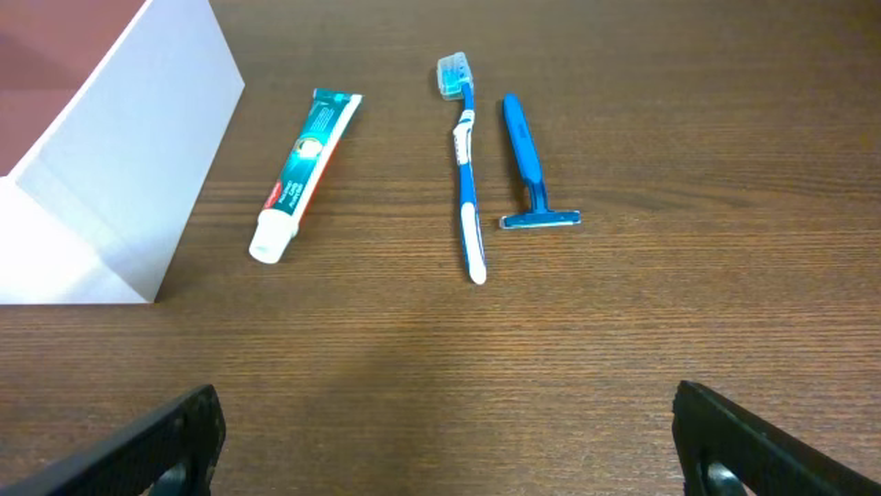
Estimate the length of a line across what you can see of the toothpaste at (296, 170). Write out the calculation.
Real size: about 2.2 cm
Edges: (285, 165), (317, 181)
Size in the image = sqrt((317 - 285)^2 + (181 - 165)^2) = 36 px
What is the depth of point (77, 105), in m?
0.18
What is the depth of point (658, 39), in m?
0.36
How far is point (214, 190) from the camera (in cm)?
28.2
